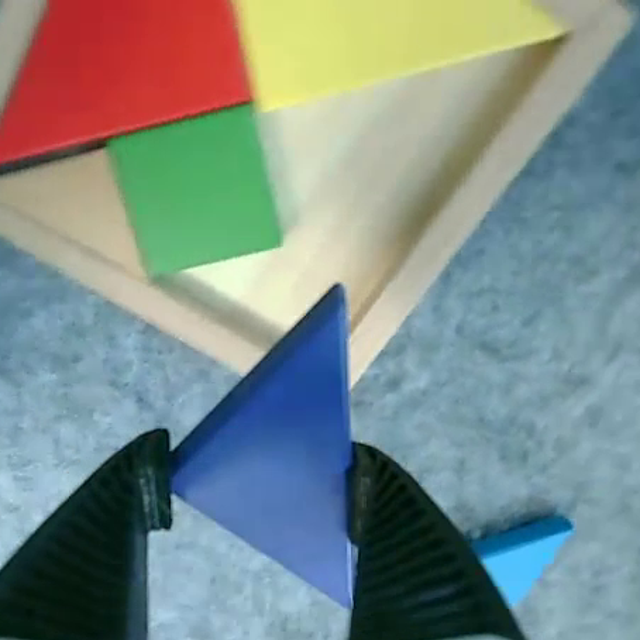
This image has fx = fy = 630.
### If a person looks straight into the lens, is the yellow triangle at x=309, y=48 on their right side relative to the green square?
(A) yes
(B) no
B

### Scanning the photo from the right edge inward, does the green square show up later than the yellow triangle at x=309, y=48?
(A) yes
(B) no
A

